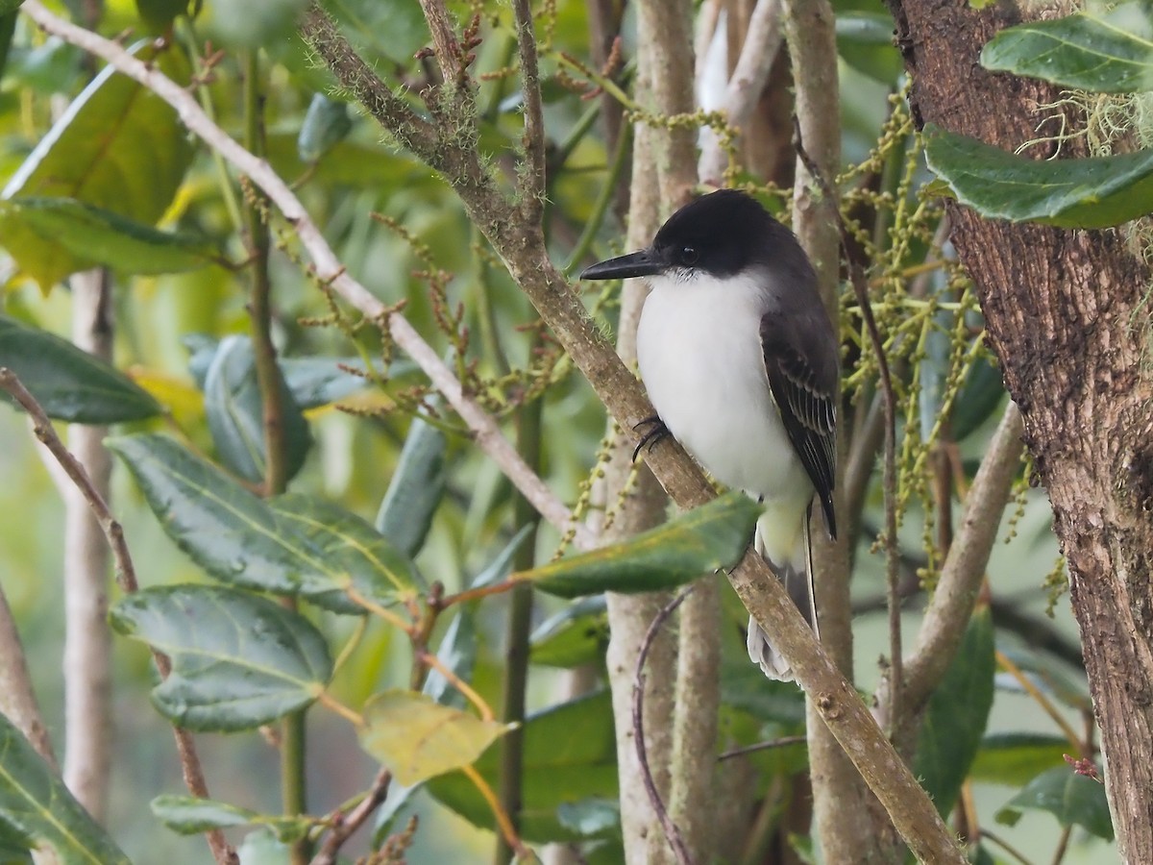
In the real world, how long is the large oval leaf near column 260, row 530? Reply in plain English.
close to 12.1 cm
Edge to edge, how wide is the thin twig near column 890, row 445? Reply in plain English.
0.4 cm wide.
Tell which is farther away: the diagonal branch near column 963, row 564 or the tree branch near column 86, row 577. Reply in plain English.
I think the tree branch.
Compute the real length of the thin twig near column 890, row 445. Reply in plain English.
About 24.0 cm.
